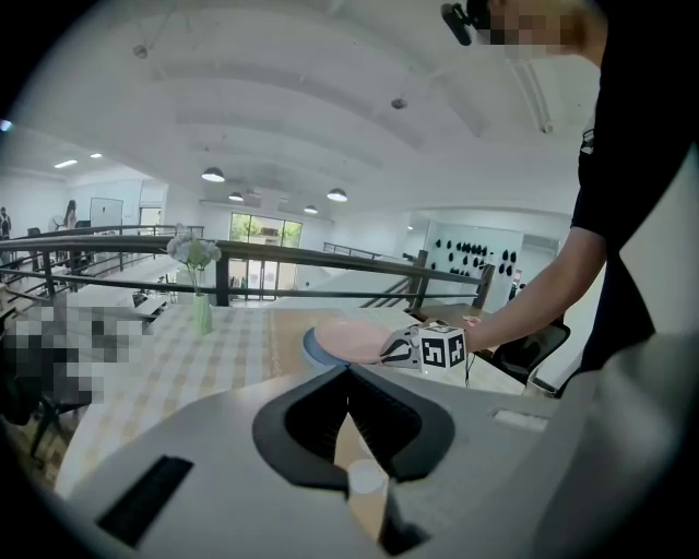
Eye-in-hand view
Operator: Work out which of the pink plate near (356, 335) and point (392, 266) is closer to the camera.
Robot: the pink plate near (356, 335)
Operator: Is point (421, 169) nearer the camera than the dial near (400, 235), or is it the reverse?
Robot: I'd need a view that shows the dial, and this one doesn't.
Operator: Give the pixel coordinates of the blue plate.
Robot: (310, 347)
